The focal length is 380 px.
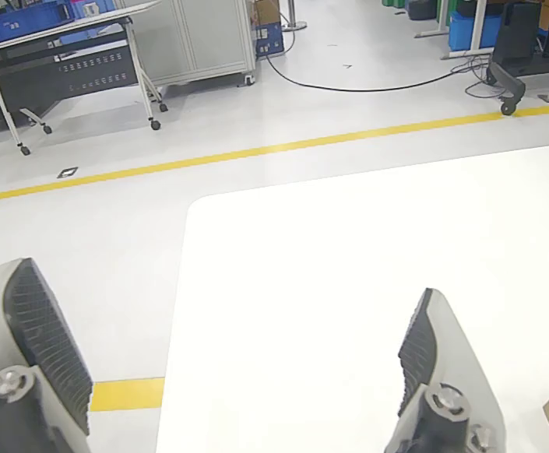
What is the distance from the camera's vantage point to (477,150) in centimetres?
199.5

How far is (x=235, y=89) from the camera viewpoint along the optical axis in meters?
3.25

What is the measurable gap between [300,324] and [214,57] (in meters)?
3.27

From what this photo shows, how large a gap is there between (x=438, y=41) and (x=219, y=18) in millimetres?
1900

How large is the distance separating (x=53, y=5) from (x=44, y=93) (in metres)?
0.64

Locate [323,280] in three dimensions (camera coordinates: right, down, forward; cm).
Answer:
(5.0, 5.5, 38.3)

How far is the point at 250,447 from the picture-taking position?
10.21 inches

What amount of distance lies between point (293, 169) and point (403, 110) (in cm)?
89.8

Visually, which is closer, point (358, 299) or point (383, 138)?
point (358, 299)

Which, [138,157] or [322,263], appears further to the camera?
[138,157]

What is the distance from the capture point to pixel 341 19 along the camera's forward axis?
183.78 inches

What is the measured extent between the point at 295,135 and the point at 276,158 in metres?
0.30

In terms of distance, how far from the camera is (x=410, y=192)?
0.48 meters

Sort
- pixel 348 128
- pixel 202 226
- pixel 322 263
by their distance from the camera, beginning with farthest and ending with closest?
1. pixel 348 128
2. pixel 202 226
3. pixel 322 263

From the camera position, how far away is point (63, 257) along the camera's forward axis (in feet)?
5.55

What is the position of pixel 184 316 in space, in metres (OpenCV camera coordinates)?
(-0.090, 0.090, 0.364)

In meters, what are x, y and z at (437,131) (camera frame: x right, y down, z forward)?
(0.900, -0.524, 2.209)

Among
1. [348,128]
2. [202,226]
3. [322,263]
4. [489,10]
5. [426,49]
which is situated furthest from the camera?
[426,49]

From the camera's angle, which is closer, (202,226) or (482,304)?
(482,304)

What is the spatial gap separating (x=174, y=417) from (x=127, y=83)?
119.61 inches

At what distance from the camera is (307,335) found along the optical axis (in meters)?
0.33

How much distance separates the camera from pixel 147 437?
3.097 feet

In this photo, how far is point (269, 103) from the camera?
9.531ft
